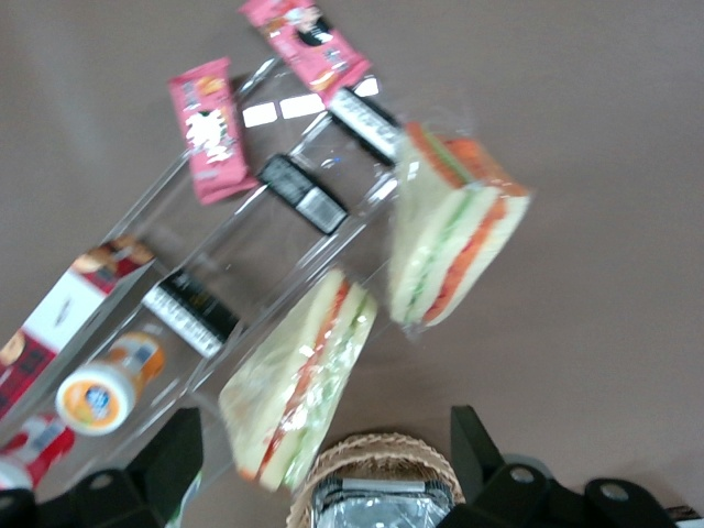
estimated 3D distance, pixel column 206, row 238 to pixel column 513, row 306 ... 362 mm.
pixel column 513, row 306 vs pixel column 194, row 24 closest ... Pixel column 194, row 24.
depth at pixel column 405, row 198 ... 281 mm.
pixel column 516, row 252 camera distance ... 483 mm.
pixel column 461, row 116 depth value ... 450 mm.
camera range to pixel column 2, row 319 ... 496 mm.
